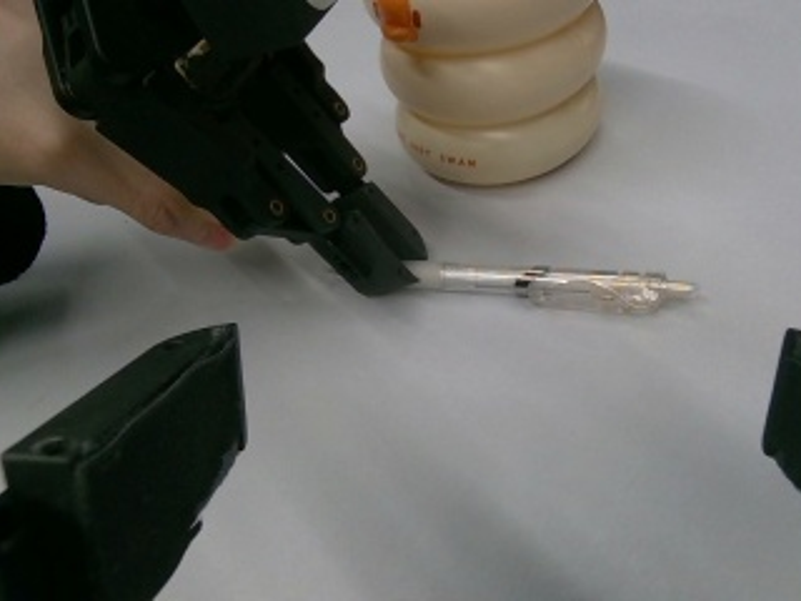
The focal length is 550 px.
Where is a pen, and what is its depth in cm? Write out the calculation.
Location: (569, 286)
Endpoints: (415, 280), (693, 297)
Size in the image = √((693 − 415)² + (297 − 280)²) = 279 px
Physical size ≈ 10.6 cm
Distance = focal length × physical size / size in the image = 550 × 10.6 / 279 = 20.9 cm
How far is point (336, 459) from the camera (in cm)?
18.2
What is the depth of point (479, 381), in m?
0.192
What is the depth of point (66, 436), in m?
0.057
